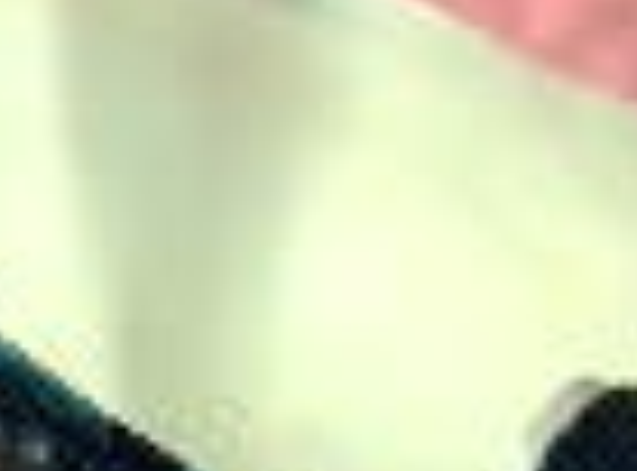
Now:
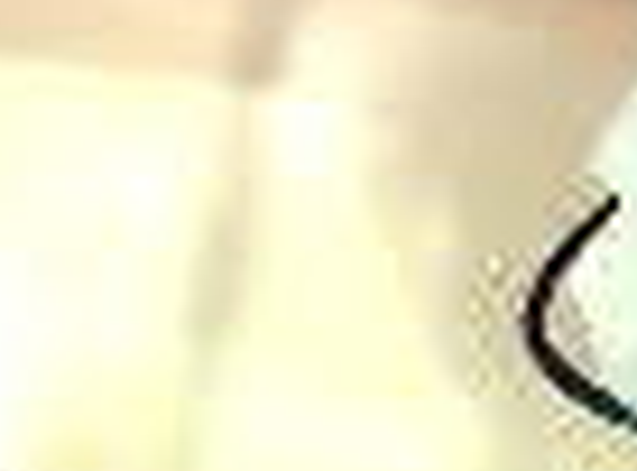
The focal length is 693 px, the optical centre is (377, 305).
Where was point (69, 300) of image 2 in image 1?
[149, 201]
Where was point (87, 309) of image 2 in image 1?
[165, 210]
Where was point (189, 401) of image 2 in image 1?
[255, 296]
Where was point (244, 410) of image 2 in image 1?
[303, 308]
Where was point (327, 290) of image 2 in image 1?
[374, 210]
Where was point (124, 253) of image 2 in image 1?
[195, 164]
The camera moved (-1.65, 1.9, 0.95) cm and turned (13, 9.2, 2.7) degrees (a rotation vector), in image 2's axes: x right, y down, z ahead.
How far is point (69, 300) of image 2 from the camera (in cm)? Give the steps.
In image 1: (149, 201)
Lens distortion: too large to triangulate
Depth by eye ~ 18.1 cm
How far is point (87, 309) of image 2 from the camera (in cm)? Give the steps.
In image 1: (165, 210)
Lens distortion: too large to triangulate
Depth by eye ~ 18.0 cm
